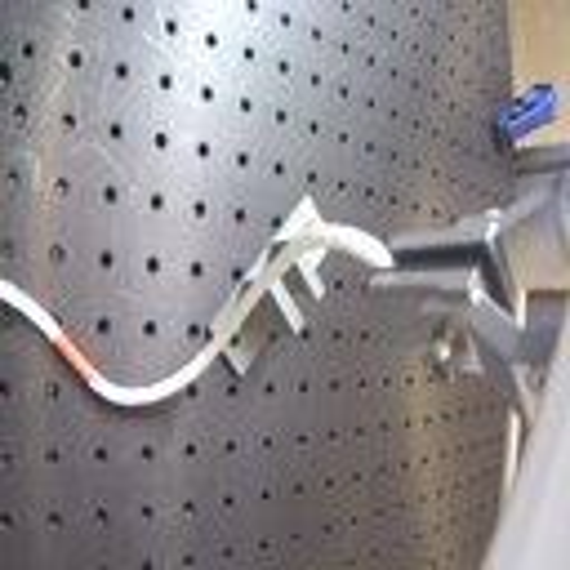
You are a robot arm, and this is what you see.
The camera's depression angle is 56 degrees.
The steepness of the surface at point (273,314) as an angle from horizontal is 88 degrees.
